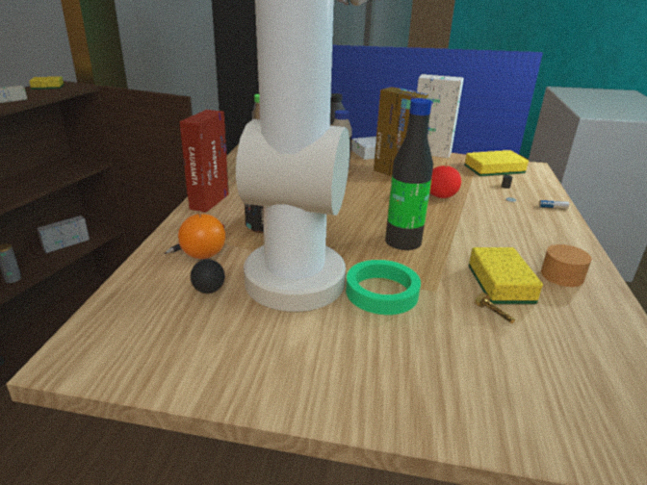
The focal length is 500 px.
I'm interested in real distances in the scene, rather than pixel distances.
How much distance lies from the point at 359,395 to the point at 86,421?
1.37 m

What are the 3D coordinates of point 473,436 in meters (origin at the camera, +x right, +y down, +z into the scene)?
(0.146, 0.190, 0.500)

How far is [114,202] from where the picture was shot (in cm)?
201.2

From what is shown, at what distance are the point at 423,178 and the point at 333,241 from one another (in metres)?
0.18

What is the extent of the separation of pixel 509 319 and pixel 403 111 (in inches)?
20.39

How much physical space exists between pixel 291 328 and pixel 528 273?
33.4 centimetres

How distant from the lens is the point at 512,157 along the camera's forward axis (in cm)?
113.2

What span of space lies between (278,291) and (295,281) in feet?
0.09

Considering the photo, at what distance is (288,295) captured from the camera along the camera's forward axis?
0.64 m

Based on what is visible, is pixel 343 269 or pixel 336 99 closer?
pixel 343 269

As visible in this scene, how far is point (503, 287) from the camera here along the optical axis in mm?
680

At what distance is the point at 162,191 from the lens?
6.210 ft

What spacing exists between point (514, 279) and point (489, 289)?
3.4 centimetres

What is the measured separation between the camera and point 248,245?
0.81 m

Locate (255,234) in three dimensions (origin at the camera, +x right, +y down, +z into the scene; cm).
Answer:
(-11.6, -1.4, 84.4)

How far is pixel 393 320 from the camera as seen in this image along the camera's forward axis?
0.65 m

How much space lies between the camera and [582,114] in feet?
7.10

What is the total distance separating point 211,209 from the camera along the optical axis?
92.4 cm

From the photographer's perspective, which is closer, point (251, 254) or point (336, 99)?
point (251, 254)

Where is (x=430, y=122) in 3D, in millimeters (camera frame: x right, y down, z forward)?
(248, -278, 1180)
